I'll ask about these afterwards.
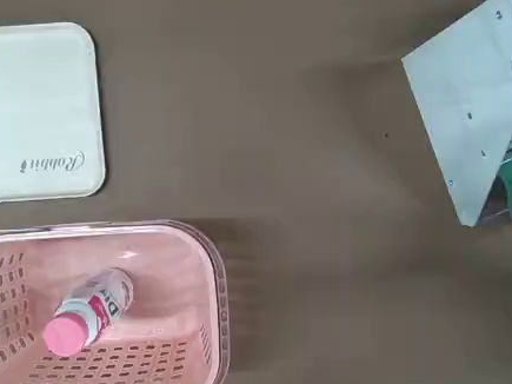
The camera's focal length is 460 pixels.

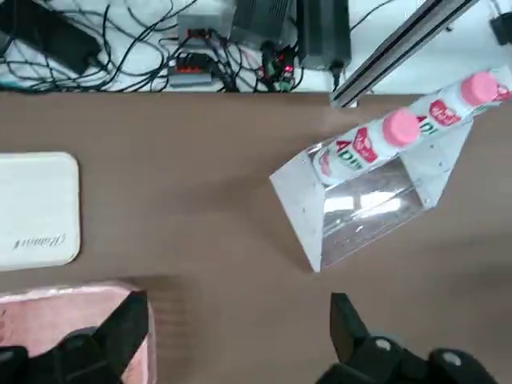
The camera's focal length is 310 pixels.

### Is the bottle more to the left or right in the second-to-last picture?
left

